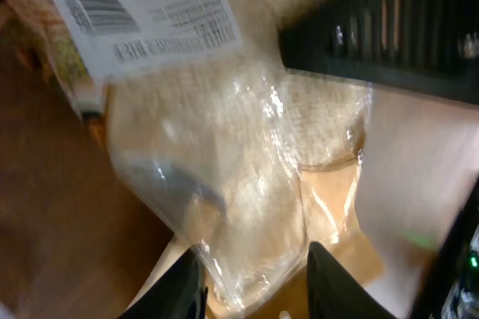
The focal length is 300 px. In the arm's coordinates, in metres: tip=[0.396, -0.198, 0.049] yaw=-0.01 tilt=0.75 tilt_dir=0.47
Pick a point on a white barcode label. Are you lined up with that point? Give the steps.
White barcode label: pixel (141, 27)
Going straight down, the gripper lands at: (175, 211)
Offset right in the image ≈ -0.014 m
Offset up in the image ≈ 0.080 m
Image right, in the arm's axes = (cos(yaw), sin(yaw)) = (cos(-0.01), sin(-0.01)) = (1.000, -0.010)
Image up, in the arm's axes = (-sin(yaw), cos(yaw)) = (0.010, 1.000)
Move = offset right × image right + offset up × image up = -0.014 × (1.000, -0.010) + 0.080 × (0.010, 1.000) = (-0.013, 0.080) m
Goal = tip + move = (0.396, -0.198) + (-0.013, 0.080) = (0.383, -0.118) m
Length of the move = √((-0.013)² + 0.080²) = 0.081 m
Lined up (within 0.02 m)? 0.081 ≥ 0.02, so no
